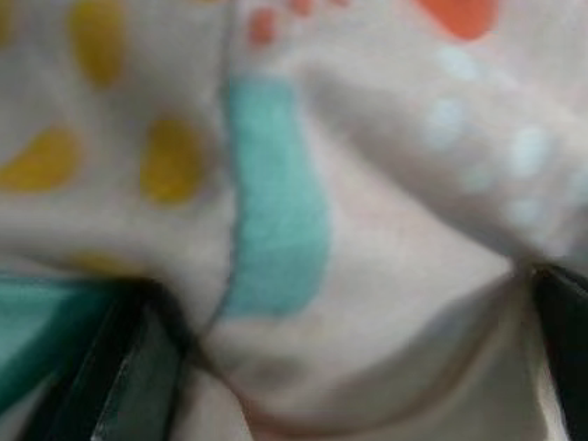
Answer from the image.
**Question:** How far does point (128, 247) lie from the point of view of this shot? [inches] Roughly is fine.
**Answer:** The camera is 3 in from point (128, 247).

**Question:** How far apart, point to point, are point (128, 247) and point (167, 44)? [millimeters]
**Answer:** About 29 mm, straight-line.

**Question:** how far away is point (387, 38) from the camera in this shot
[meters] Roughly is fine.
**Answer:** It's roughly 0.08 m from the lens.

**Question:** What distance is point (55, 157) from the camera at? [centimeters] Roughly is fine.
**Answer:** It's about 8 cm away.

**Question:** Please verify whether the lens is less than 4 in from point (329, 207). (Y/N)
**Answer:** Y

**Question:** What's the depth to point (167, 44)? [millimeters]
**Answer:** It's 77 mm away.

